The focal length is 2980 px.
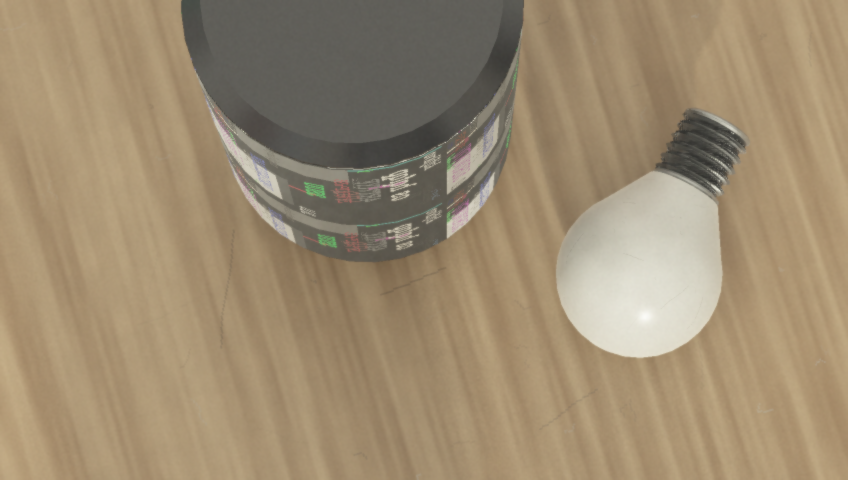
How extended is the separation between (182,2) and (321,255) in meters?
0.12

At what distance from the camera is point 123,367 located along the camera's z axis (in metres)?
0.68

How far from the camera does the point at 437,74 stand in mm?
566

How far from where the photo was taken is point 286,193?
2.008 ft

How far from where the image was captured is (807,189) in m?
0.69

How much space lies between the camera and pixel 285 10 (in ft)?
1.86

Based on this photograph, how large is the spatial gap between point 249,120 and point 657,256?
118 mm

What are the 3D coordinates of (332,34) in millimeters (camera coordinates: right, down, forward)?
(-17, -39, 567)

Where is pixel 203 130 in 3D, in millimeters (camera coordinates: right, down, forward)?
(-51, -25, 689)

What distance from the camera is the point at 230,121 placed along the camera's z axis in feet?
1.87

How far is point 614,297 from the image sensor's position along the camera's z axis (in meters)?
0.65

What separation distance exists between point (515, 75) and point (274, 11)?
59mm

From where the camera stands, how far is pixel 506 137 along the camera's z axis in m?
0.65

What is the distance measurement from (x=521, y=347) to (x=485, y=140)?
0.09 m

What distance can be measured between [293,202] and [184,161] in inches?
2.91

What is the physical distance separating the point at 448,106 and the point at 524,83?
127 mm

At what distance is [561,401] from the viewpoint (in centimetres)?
67.8

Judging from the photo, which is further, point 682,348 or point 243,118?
point 682,348

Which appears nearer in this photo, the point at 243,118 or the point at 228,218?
the point at 243,118

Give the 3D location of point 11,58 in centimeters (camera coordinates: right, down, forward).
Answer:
(-9.6, -4.2, 69.2)

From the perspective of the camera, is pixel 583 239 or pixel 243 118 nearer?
pixel 243 118
